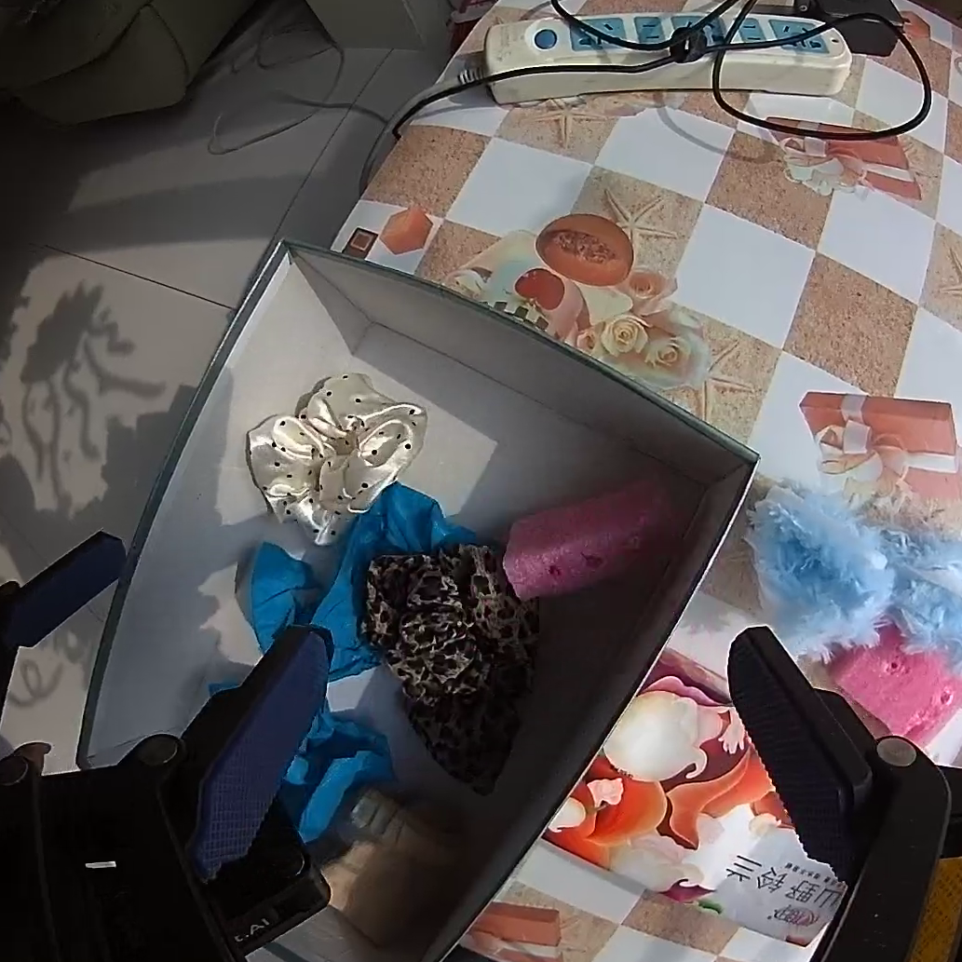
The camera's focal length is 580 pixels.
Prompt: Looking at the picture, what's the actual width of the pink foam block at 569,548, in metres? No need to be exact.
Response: I'd say 0.03 m.

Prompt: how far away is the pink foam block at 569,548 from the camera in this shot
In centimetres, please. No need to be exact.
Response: About 23 cm from the camera.

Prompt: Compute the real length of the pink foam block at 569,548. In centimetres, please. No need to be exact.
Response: Around 7 cm long.

